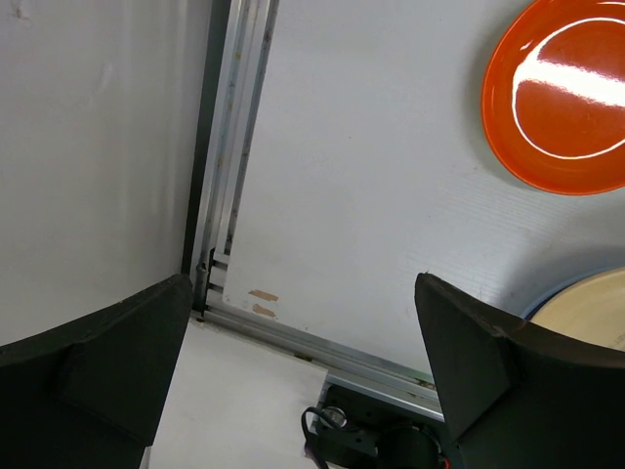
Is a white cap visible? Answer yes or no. no
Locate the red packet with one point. No red packet in view, so I can't say.
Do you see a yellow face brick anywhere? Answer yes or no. no
Is the metal rail located at x=234, y=166 right of the gripper or left of it? Left, no doubt.
Locate the orange-red plate and estimate the distance from the camera (m). x=566, y=98, 0.287 meters
